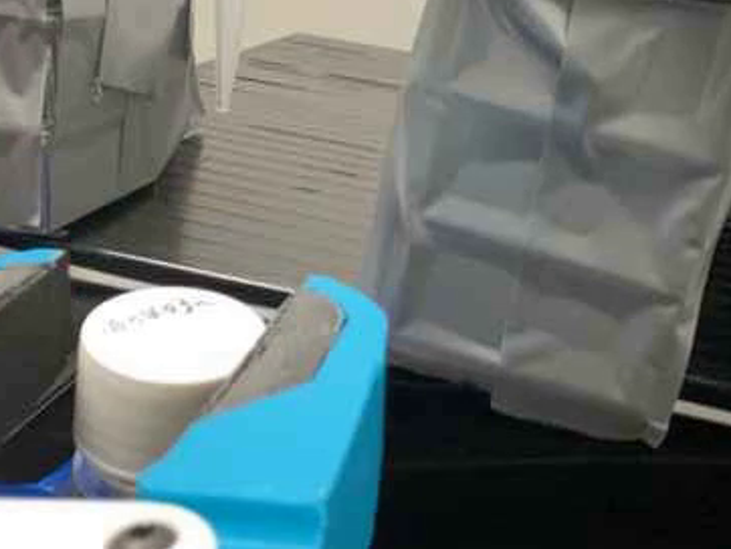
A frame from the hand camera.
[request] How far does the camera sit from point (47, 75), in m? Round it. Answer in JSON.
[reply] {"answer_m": 0.28}
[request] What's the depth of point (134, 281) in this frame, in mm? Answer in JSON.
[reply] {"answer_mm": 308}
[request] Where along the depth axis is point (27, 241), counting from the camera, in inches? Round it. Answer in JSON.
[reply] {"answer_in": 12}
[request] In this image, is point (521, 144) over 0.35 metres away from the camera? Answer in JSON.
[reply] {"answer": false}
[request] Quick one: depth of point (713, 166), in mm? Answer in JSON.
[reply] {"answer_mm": 211}
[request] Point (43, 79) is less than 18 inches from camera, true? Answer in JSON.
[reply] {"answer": true}
